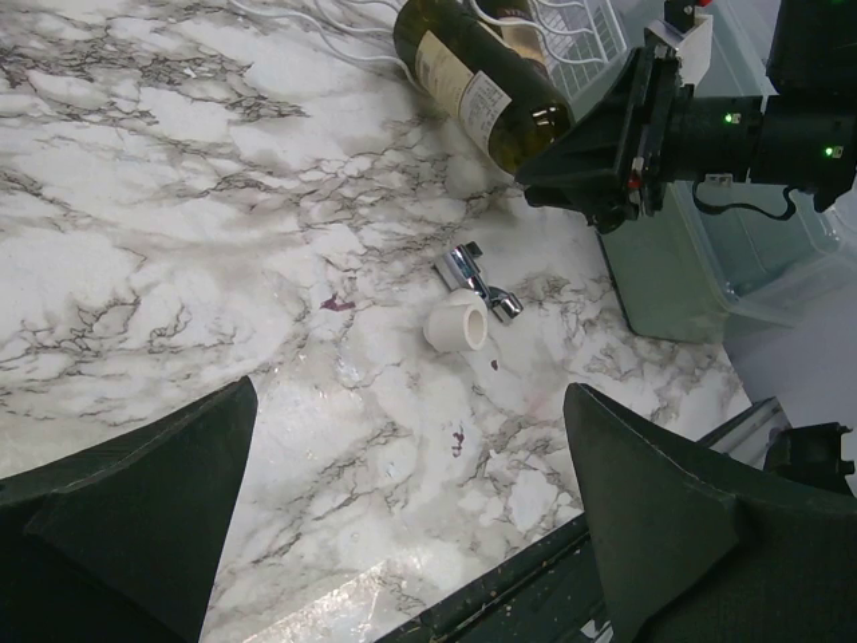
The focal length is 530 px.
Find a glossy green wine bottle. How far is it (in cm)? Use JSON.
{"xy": [510, 110], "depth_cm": 40.2}
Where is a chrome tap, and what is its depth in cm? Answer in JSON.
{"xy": [457, 267], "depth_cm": 43.1}
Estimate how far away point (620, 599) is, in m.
0.107
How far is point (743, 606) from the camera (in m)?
0.067
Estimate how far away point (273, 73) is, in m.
0.425
